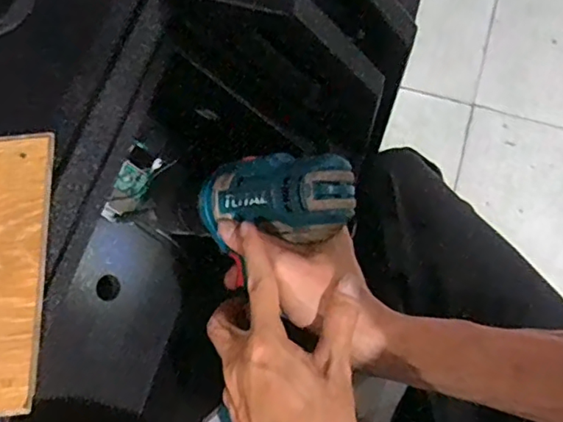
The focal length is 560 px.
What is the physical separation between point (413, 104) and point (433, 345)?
95.8cm

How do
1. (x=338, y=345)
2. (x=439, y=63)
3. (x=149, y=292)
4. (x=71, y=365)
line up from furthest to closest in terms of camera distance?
1. (x=439, y=63)
2. (x=149, y=292)
3. (x=71, y=365)
4. (x=338, y=345)

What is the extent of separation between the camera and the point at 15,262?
0.318 meters

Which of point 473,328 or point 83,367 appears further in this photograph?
point 83,367

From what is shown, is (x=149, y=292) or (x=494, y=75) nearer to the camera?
(x=149, y=292)

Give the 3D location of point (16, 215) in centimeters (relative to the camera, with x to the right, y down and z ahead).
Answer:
(-15.7, 0.3, 32.9)

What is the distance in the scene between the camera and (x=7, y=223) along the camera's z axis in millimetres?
327

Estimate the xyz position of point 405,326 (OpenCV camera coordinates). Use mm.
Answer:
(77, 72, 348)

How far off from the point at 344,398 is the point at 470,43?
1166mm

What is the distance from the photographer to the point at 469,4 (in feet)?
4.423

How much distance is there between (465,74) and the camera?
1253 millimetres

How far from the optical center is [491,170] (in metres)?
1.174

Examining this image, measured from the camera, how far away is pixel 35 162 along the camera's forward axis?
0.345m

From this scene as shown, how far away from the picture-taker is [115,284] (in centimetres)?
53.4

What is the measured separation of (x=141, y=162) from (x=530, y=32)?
112.1 cm

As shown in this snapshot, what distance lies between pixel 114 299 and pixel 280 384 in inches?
11.08

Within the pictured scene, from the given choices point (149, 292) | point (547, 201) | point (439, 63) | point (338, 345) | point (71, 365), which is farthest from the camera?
point (439, 63)

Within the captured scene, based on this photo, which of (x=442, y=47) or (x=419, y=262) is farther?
(x=442, y=47)

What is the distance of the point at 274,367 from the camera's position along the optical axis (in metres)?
0.306

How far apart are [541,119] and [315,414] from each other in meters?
1.118

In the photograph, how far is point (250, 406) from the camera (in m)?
0.304

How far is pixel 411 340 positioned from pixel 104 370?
305 millimetres

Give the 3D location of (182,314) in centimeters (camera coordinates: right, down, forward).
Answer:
(-10.3, 10.7, 57.7)
